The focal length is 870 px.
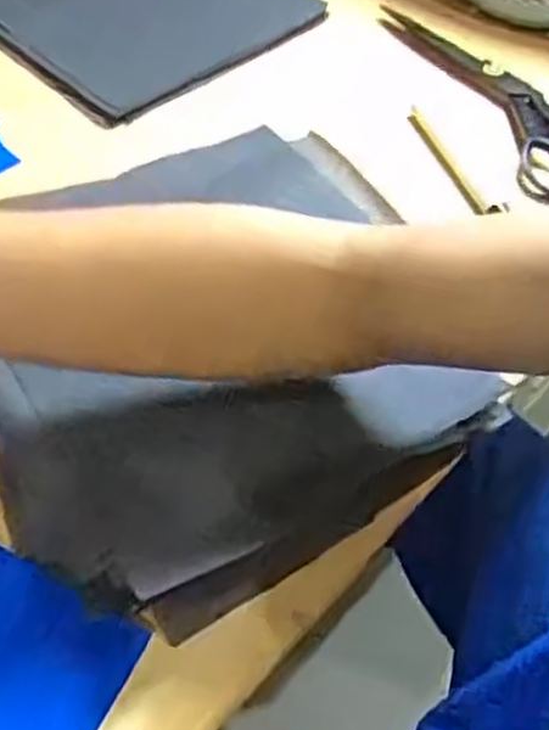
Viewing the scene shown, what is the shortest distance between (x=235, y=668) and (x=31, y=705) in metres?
0.084

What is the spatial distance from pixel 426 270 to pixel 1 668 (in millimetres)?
234

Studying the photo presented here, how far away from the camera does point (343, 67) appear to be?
0.653 meters

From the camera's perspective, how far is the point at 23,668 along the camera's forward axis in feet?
1.189

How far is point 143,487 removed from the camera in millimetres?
387

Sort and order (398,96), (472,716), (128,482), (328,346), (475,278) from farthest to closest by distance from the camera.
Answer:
(398,96), (472,716), (128,482), (328,346), (475,278)

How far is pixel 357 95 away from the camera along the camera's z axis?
2.119 ft

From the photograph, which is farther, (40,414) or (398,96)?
(398,96)

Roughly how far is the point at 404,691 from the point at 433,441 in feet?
2.347

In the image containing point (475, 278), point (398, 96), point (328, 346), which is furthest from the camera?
point (398, 96)

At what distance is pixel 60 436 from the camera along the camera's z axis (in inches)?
15.57

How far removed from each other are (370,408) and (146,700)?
0.160 m

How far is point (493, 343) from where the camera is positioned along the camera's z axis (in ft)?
1.065

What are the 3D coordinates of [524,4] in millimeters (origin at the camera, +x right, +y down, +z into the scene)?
(191, -277, 652)

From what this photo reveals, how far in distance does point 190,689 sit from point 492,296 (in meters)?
0.202

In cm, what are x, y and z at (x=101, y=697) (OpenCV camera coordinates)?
(-7.0, 13.4, 35.9)

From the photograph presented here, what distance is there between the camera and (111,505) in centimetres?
38.1

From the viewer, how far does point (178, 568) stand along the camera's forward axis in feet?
1.172

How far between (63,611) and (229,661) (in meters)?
0.074

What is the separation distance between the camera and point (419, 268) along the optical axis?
0.320 m

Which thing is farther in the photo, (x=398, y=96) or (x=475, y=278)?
(x=398, y=96)

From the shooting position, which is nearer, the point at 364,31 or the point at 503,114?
the point at 503,114

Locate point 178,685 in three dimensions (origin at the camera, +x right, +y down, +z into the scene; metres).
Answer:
(-0.040, 0.132, 0.366)
